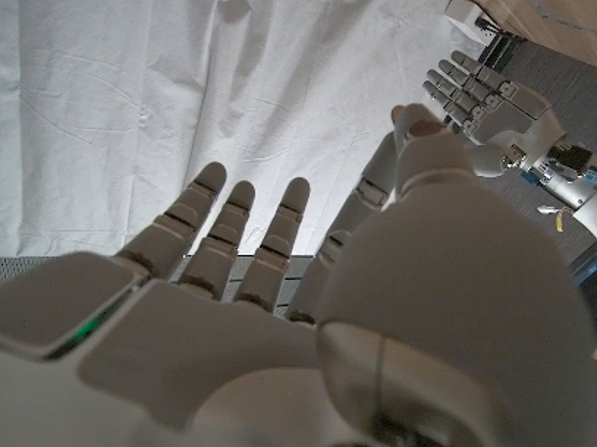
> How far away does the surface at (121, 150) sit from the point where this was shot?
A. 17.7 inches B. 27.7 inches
B
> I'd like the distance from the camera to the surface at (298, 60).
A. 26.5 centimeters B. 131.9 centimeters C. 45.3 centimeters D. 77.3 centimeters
D
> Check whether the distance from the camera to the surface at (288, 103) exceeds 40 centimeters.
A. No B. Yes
B
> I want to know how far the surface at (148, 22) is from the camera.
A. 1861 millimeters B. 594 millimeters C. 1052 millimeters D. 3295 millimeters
B
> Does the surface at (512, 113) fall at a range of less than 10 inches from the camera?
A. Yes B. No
B
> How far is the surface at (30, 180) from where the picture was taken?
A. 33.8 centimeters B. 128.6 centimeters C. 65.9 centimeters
C
